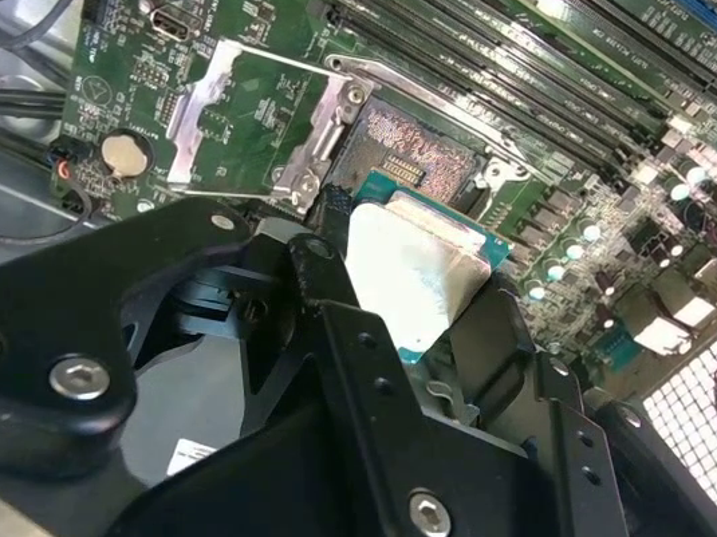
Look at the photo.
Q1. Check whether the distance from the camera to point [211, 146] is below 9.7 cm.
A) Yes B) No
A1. B) No

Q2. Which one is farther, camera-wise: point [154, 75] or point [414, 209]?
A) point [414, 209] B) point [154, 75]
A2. B) point [154, 75]

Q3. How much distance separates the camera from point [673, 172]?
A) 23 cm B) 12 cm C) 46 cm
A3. A) 23 cm

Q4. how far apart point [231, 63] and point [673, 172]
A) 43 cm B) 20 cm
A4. B) 20 cm

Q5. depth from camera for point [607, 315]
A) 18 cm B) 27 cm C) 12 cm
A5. B) 27 cm

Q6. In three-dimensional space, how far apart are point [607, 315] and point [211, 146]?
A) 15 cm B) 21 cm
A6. B) 21 cm

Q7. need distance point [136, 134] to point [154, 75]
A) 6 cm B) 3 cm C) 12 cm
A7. B) 3 cm

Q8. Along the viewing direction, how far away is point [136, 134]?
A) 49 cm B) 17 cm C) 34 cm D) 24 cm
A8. D) 24 cm

